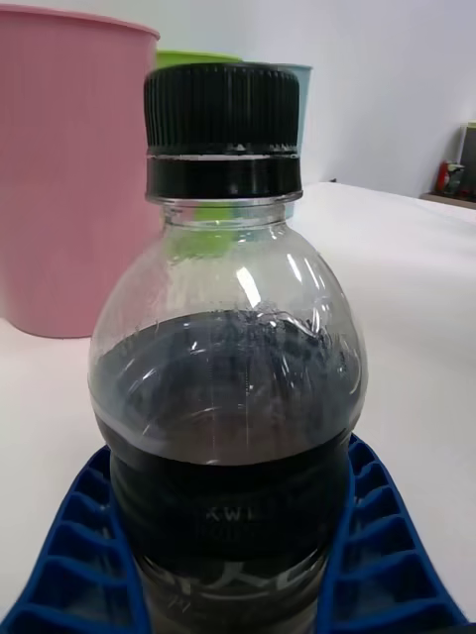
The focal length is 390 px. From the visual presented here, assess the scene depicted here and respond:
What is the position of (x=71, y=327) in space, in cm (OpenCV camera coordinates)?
(-13.8, 0.7, 32.5)

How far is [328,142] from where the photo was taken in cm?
89.9

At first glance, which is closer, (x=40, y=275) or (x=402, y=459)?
(x=402, y=459)

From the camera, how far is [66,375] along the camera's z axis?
0.948 feet

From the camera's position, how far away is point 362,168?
3.427 ft

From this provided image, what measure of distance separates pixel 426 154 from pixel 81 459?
143.7 centimetres

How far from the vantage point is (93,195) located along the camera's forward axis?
0.924ft

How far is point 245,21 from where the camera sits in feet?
2.045

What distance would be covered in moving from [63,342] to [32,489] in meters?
0.147

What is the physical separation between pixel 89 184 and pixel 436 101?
1298 millimetres

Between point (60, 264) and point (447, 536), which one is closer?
point (447, 536)

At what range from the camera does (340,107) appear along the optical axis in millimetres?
880

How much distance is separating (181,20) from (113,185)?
42.3 cm

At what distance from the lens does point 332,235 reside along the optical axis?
0.591m

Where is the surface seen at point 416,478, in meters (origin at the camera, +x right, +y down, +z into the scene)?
(0.100, 0.089, 0.214)

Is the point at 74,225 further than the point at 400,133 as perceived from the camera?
No

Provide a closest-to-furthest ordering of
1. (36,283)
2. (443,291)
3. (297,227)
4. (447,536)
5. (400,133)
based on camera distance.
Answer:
1. (447,536)
2. (36,283)
3. (443,291)
4. (297,227)
5. (400,133)

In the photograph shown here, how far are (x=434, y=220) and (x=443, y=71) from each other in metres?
0.769

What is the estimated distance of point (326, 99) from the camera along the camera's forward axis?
834mm

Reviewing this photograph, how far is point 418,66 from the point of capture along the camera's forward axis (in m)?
1.044

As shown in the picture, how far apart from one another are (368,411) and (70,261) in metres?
0.243

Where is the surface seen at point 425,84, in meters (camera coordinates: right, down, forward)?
(0.543, -0.673, 1.107)

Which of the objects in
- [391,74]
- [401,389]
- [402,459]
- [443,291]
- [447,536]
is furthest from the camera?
[391,74]
